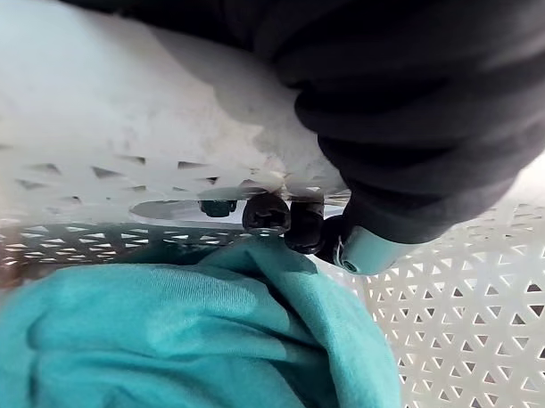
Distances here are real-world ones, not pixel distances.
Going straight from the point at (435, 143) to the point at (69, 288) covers 0.125 m.
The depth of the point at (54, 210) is 0.100 m.
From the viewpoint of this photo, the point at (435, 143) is 0.052 m away.
